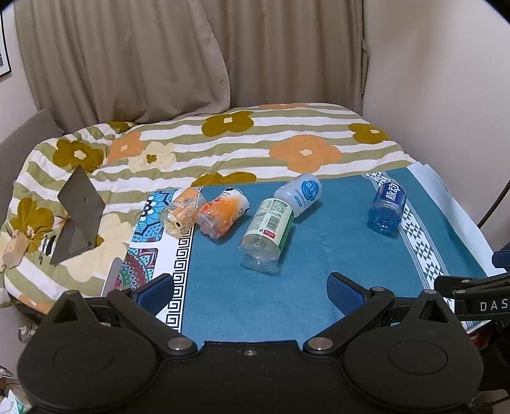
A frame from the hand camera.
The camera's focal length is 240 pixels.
1. Someone wants to drag the blue cup at pixel (386, 206) to the orange cup at pixel (222, 212). Do they drag it right or left in the picture?
left
2. Is the orange cup at pixel (222, 212) narrow enough for the jaws at an opening of 3.2 centimeters? Return a boolean.
false
3. Looking at the grey tablet stand at pixel (78, 212), would the blue cup at pixel (386, 206) have to come closer to the camera or go farther from it to end up there?
farther
4. Is the teal cloth at pixel (318, 254) found to the left or right of the grey tablet stand at pixel (78, 212) in this wrist-cam image?
right
